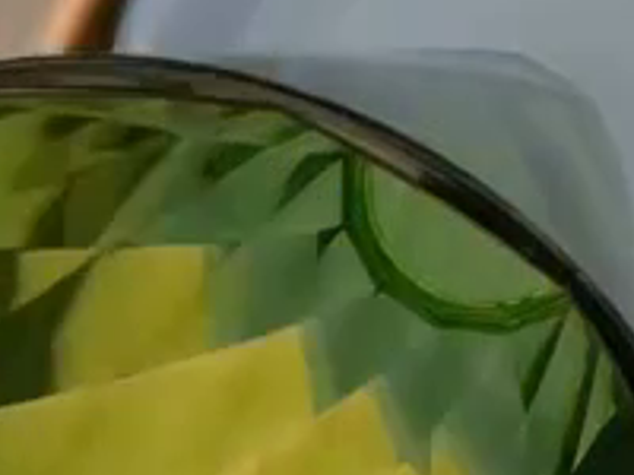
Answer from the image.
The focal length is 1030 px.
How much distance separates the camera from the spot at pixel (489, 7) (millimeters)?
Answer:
approx. 266 mm
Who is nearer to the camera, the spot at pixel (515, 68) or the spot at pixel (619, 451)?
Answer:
the spot at pixel (619, 451)
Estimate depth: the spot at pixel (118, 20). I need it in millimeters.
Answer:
approx. 288 mm
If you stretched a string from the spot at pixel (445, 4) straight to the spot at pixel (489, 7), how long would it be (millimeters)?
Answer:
approx. 12 mm
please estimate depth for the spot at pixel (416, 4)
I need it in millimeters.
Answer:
approx. 273 mm
